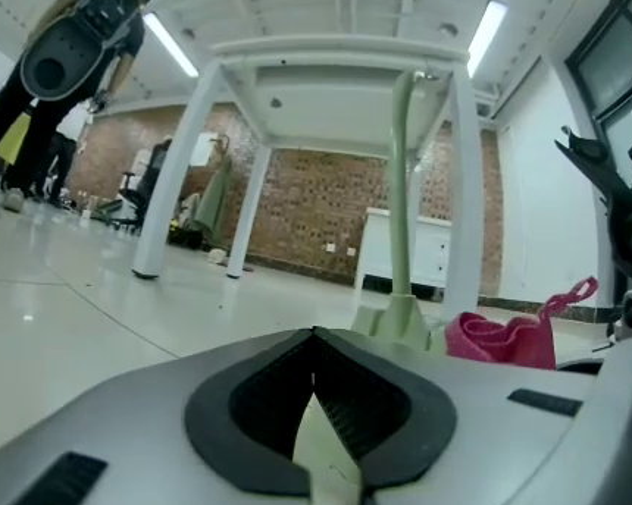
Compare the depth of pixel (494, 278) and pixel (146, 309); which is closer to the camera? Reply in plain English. Pixel (146, 309), by the look of it.
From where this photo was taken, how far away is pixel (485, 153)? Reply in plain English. Around 2.46 m.
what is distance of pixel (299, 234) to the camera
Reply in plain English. 2.64 m.
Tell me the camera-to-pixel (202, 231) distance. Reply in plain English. Somewhere near 2.47 m.
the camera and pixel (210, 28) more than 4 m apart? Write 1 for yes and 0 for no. 0
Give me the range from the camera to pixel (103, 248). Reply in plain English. It's roughly 0.69 m from the lens.
